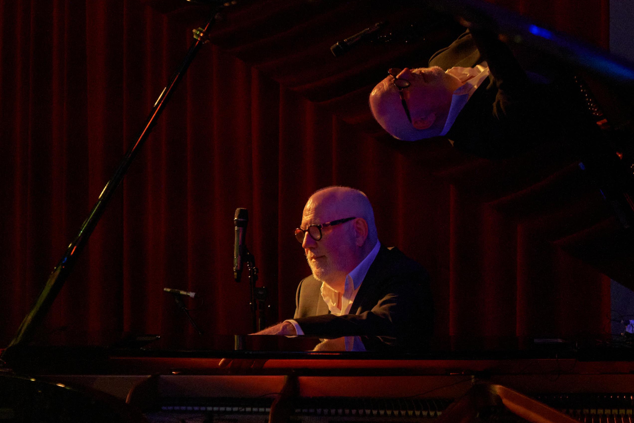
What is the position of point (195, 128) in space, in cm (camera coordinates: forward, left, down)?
(370, 71, -48)

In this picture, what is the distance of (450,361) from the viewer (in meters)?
1.63

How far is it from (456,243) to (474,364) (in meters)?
1.66

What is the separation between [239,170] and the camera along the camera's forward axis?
11.8 ft

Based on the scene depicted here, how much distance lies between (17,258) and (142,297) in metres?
0.93

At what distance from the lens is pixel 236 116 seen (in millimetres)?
3638

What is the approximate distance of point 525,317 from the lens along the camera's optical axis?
307 cm

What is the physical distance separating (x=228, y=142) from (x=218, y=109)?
198 millimetres

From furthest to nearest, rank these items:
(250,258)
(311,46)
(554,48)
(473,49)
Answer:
1. (311,46)
2. (250,258)
3. (473,49)
4. (554,48)

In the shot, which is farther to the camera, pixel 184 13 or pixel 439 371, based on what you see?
pixel 184 13

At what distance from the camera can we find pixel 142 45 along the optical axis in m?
3.88

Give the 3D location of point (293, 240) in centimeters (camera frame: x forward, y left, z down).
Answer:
(342, 13, 16)

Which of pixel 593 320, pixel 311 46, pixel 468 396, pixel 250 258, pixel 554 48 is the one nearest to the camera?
pixel 554 48

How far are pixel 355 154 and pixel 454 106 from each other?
1739 mm

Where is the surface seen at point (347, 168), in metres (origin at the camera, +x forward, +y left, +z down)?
(3.42, -0.17, -0.24)

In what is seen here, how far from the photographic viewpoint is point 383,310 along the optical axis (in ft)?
7.13

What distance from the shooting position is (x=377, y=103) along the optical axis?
181cm

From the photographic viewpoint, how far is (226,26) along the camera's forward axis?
12.2ft

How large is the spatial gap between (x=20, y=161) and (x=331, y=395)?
3273 mm

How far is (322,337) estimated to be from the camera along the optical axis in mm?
1998

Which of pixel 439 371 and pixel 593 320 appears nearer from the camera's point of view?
pixel 439 371

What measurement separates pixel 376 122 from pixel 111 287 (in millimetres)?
1922

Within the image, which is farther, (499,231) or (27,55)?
(27,55)
